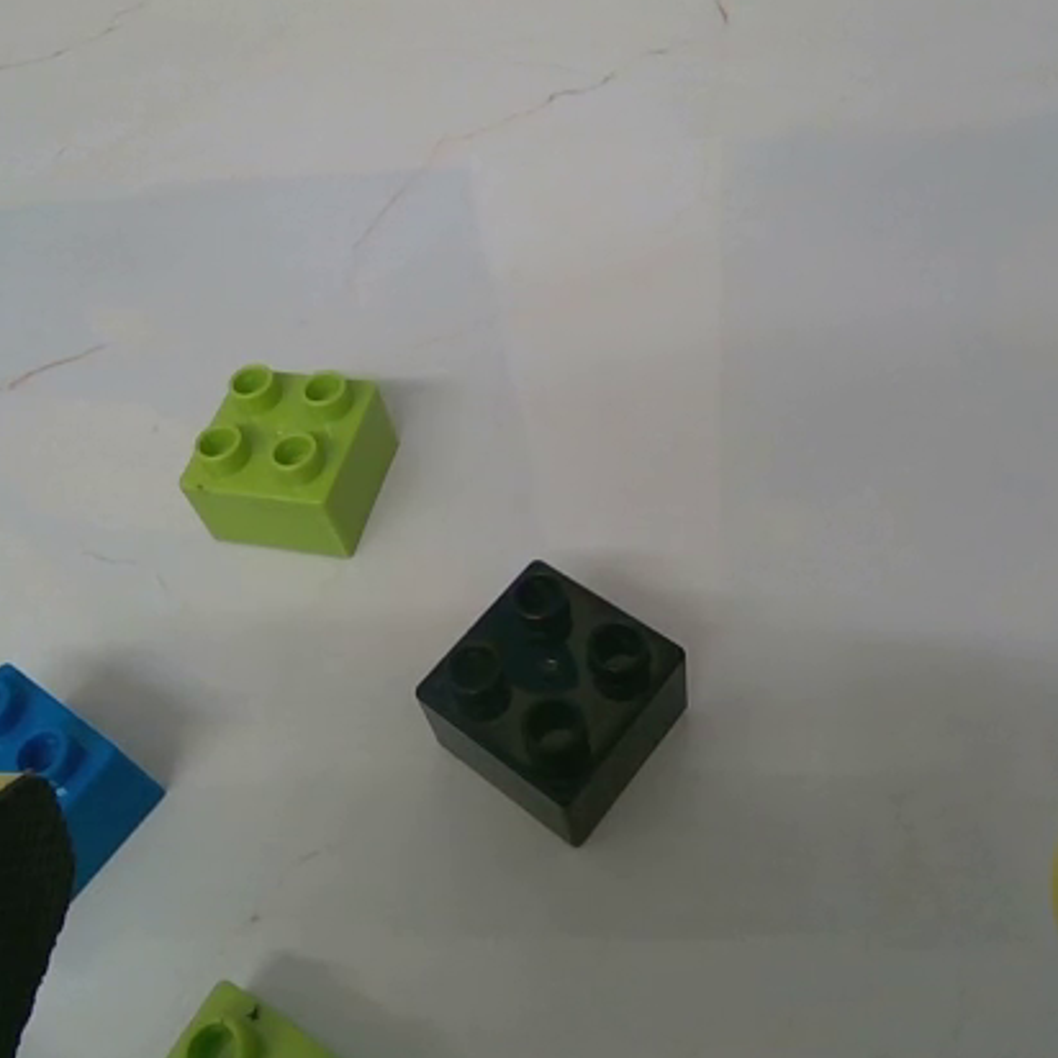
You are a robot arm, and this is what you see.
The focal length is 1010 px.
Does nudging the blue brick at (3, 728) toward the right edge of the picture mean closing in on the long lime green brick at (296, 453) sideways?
yes
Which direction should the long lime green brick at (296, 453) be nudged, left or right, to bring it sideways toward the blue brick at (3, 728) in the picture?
left
